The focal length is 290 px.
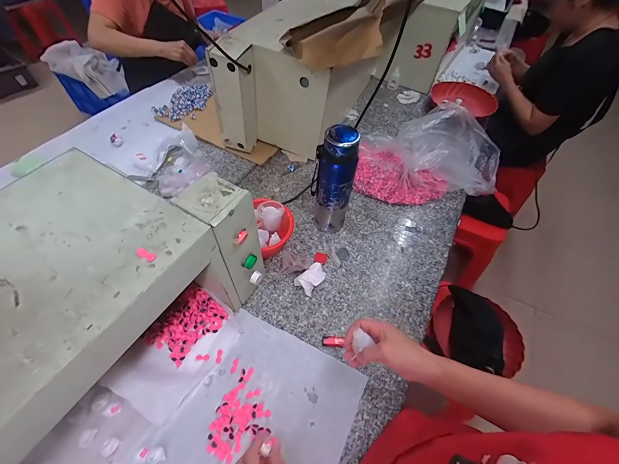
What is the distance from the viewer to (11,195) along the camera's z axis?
1.312 feet

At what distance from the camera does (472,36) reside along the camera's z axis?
1.470 m

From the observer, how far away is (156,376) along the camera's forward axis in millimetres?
495

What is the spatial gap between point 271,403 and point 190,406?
5.65 inches

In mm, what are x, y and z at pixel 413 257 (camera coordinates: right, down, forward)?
(258, 65, 714)

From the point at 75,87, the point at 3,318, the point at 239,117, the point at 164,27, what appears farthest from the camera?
the point at 75,87

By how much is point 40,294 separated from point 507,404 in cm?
56.2

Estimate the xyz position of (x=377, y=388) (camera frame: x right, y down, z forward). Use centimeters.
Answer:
(12.8, 29.7, 54.0)

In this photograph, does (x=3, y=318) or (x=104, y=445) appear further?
(x=104, y=445)

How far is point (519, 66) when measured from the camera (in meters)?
1.211

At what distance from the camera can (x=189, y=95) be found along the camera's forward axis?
107.5cm

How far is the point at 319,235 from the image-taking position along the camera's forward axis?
741mm

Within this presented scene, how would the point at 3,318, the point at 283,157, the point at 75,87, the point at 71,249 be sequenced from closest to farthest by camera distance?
the point at 3,318, the point at 71,249, the point at 283,157, the point at 75,87

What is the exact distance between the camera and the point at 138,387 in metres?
0.472

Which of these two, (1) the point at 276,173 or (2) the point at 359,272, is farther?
(1) the point at 276,173

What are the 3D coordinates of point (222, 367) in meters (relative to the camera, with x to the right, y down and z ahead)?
(-0.168, 0.261, 0.548)

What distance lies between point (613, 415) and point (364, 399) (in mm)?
332

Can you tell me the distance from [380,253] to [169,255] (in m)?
0.508

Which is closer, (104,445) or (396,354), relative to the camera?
(396,354)

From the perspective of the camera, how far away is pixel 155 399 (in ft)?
1.533

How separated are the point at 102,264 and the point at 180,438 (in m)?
0.336

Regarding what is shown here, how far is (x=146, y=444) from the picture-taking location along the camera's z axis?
46.2 centimetres

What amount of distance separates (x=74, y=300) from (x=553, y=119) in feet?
4.921
